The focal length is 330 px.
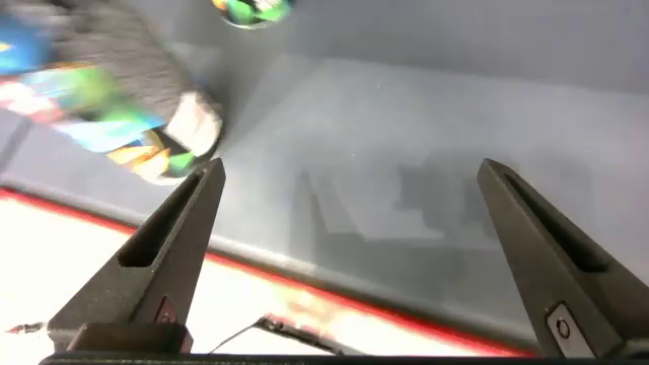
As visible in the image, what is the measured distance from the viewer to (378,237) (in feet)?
0.586

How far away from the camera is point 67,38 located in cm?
11.5

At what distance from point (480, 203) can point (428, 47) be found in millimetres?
112

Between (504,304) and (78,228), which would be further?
(78,228)

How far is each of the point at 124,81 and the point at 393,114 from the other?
144mm

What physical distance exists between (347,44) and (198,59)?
115mm

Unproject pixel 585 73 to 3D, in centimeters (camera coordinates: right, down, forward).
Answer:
(15.6, -6.5, 19.7)

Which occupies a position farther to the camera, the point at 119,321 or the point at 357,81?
the point at 357,81

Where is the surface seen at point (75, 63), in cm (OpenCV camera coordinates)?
(-9.0, -4.3, 12.0)

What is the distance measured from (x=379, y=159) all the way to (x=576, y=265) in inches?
4.93

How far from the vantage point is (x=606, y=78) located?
19.3 centimetres

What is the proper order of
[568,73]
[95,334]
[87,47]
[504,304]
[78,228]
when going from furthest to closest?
[78,228]
[568,73]
[504,304]
[87,47]
[95,334]

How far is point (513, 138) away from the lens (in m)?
0.188

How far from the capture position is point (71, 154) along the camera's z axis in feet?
0.805

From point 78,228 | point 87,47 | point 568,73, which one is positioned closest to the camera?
point 87,47

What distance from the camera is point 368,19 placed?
9.42 inches

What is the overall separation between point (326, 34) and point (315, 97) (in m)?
0.054

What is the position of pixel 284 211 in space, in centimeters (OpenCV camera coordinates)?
(-2.2, 1.7, 19.4)

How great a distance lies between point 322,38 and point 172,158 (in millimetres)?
134

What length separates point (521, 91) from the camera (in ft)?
0.652

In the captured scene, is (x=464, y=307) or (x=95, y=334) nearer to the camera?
(x=95, y=334)

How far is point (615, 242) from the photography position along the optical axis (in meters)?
0.161

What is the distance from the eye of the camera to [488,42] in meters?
0.216
